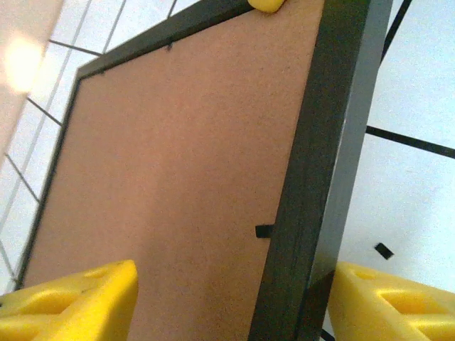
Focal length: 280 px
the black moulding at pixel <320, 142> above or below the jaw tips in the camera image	above
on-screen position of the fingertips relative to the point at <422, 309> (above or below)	above
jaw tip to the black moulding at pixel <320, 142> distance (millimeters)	52
